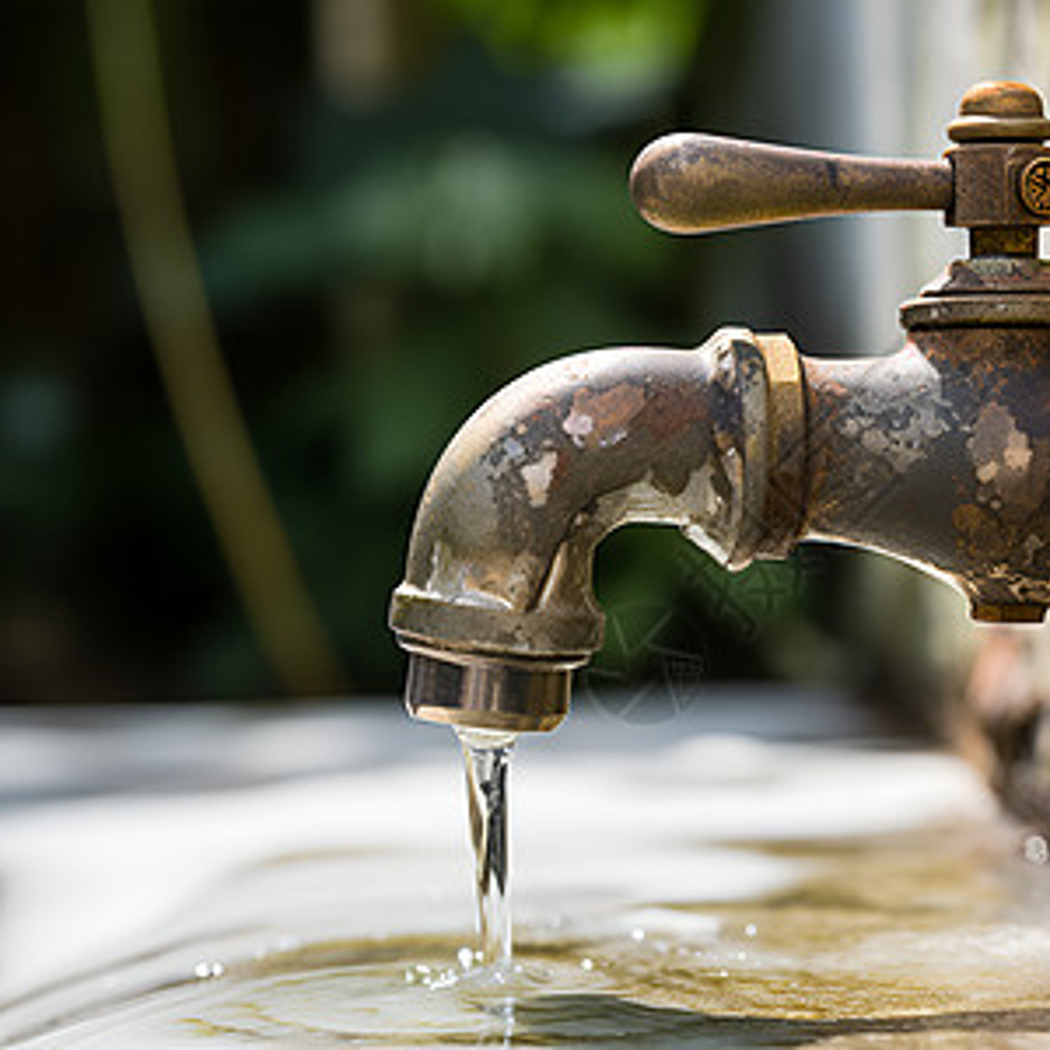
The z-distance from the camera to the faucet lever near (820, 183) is 16.0 inches.
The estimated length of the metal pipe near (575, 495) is 2.7 inches.
